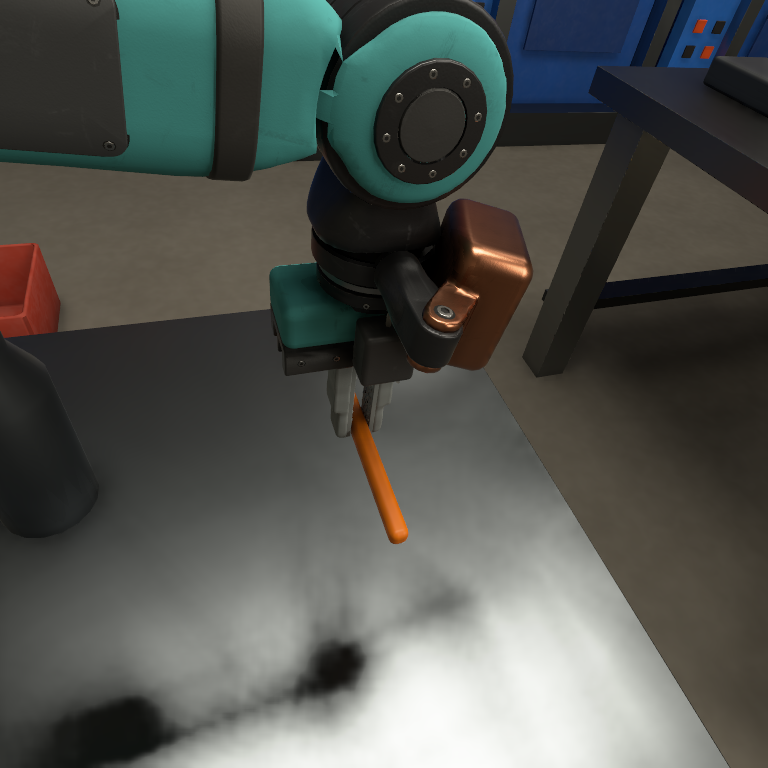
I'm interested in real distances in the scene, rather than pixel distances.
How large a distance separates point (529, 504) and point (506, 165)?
2.60 meters

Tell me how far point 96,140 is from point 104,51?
29 mm

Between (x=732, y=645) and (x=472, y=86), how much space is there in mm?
1438

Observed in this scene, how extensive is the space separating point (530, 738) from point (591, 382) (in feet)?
4.67

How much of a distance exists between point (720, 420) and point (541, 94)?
217.9cm

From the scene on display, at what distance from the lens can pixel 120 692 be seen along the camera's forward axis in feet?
1.63

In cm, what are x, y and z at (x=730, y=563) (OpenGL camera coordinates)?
(86.2, -44.7, -137.4)

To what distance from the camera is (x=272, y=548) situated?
24.00 inches

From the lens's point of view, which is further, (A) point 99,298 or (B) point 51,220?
(B) point 51,220

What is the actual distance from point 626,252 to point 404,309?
245.0 cm

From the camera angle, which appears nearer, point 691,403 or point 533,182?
point 691,403

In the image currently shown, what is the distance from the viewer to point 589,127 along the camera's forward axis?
3.15 meters

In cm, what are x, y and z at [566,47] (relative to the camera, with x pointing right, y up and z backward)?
(95.2, 175.6, -288.0)

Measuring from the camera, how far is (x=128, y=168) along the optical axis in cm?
20.9

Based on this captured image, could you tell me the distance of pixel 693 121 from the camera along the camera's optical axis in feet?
3.52

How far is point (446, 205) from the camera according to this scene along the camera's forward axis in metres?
2.52

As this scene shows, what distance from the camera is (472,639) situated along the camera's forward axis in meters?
0.56

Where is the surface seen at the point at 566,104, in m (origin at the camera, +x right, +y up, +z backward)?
(1.036, 1.586, -3.133)

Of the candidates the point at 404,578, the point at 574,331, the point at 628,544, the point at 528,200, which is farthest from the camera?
the point at 528,200

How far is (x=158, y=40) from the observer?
176mm

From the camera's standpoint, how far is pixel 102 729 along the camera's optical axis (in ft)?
1.56

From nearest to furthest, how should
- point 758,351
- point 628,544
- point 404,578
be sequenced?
point 404,578, point 628,544, point 758,351

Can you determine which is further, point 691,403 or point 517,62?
point 517,62
